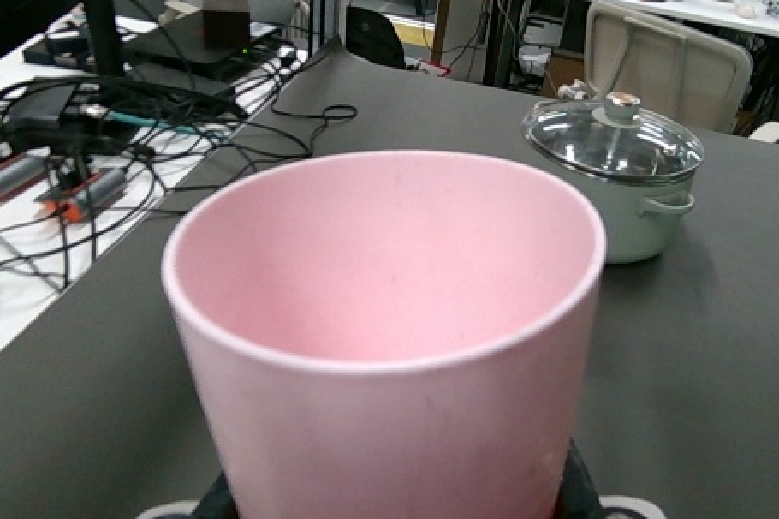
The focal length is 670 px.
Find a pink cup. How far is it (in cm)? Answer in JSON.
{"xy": [382, 307], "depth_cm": 15.1}
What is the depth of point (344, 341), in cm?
15.2
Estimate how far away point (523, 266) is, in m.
0.136
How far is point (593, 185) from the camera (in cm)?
79.6
